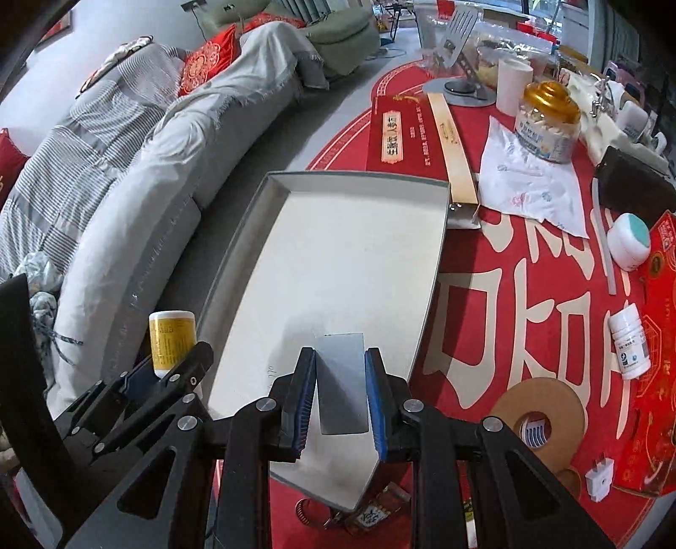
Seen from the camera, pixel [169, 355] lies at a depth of 14.0 cm.
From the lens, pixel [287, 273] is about 26.7 cm away.
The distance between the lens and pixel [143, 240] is 62.3 cm.
